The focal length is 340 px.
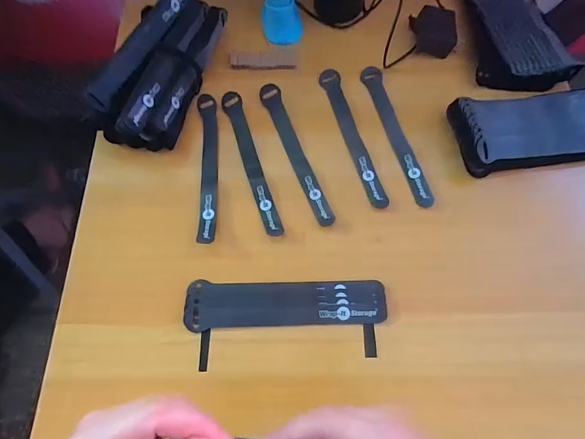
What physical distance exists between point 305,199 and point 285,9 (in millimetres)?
304

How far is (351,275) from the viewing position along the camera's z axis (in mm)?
360

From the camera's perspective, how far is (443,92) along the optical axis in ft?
1.512

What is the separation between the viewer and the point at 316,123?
433mm

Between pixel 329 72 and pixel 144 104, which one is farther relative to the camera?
pixel 329 72

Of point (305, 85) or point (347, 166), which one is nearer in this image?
point (347, 166)

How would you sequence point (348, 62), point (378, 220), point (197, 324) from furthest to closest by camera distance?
point (348, 62)
point (378, 220)
point (197, 324)

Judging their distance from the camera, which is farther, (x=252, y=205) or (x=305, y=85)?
(x=305, y=85)

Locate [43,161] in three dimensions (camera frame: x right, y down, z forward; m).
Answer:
(-0.579, -0.136, 0.799)

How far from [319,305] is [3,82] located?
0.786 m

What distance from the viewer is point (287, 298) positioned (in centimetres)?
35.5

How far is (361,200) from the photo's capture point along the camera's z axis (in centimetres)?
39.1

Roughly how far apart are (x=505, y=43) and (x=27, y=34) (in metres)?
0.869

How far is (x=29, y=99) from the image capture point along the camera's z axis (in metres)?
0.741

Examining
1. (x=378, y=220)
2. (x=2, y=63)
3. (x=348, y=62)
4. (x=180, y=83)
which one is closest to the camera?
(x=378, y=220)

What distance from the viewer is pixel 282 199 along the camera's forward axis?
15.62 inches

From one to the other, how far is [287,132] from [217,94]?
10.7cm

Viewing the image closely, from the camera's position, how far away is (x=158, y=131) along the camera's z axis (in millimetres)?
400

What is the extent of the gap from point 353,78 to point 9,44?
692mm

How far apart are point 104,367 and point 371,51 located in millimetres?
512

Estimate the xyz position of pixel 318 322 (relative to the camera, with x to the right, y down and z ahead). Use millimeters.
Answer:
(25, 102, 342)

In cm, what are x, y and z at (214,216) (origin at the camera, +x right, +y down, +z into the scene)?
(-8.8, -0.4, 38.5)

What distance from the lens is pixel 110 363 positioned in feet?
1.104
